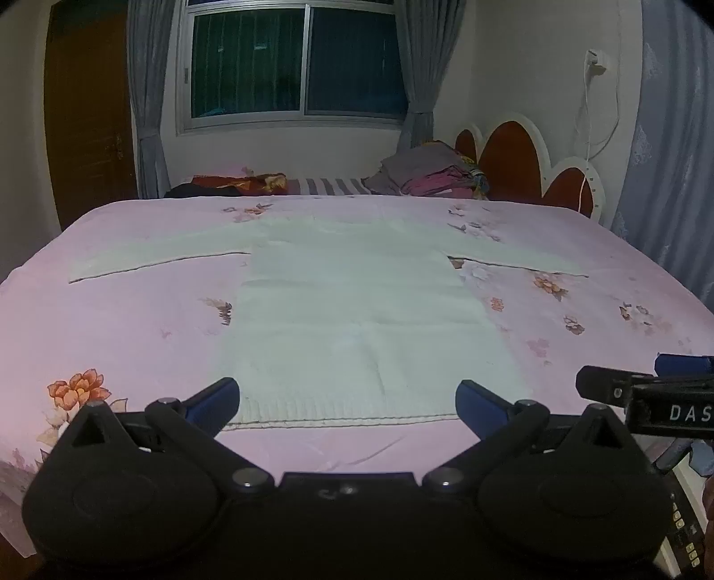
Estimate depth: the point at (458, 246). Report lengths in metres. 0.70
Could you figure out which of the point at (198, 313) and the point at (403, 38) is farther away? point at (403, 38)
how far away is the point at (466, 128) from the camera in this shot
Report lengths in metres. 2.03
Please give distance of the point at (556, 135) from the point at (466, 128). Report lengths in metres. 0.86
How far does the camera sit from the point at (292, 245), in metres? 0.64
Order the point at (125, 152) and the point at (556, 135) by distance to the camera: which is closest? point at (556, 135)
